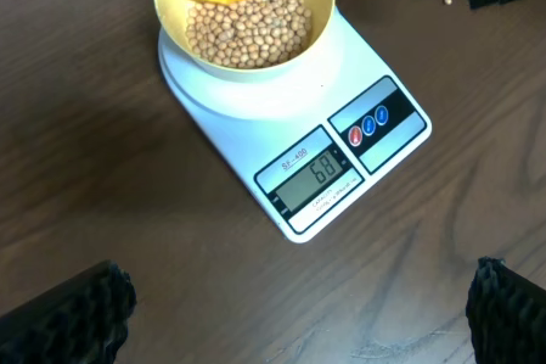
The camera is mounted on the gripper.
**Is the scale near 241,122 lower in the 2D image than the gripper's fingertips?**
no

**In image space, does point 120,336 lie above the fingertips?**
no

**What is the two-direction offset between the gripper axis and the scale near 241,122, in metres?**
0.048 m to the left, then 0.040 m down

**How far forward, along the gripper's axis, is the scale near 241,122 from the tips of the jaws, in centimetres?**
20.3 cm

